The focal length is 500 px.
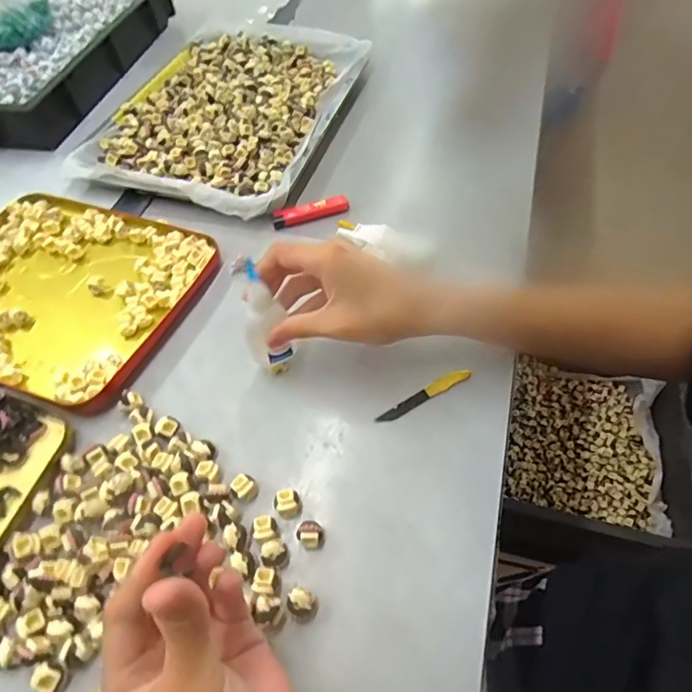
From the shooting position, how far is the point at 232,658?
227 mm

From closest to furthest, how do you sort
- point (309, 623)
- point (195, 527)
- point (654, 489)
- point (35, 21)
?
point (195, 527)
point (309, 623)
point (35, 21)
point (654, 489)

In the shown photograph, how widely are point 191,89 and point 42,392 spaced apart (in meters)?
0.420

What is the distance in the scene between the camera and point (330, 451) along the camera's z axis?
13.98 inches

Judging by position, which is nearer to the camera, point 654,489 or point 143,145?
point 143,145

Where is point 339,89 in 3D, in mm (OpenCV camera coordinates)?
(-9, -315, 612)

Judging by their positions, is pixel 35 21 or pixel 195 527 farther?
pixel 35 21

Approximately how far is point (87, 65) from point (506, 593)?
0.779m

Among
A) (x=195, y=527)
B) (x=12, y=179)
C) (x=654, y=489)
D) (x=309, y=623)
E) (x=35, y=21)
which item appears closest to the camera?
(x=195, y=527)

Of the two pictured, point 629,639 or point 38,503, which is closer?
point 38,503

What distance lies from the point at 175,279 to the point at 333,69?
0.394 metres

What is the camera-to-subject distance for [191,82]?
63.2 centimetres

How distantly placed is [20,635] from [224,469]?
14.4 cm

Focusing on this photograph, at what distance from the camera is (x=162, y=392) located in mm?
390

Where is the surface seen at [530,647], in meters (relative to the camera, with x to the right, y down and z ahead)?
(0.151, 0.246, 0.408)

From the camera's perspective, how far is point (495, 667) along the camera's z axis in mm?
405

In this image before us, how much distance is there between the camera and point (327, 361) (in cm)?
40.7

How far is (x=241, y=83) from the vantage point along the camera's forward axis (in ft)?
2.049

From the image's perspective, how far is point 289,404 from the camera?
0.379 m

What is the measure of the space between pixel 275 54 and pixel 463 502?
62.7 cm

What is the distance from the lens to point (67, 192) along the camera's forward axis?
54.3 cm

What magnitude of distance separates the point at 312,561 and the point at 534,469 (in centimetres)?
75.8

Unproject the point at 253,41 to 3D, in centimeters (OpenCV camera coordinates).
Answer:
(-12.8, -42.3, 69.3)
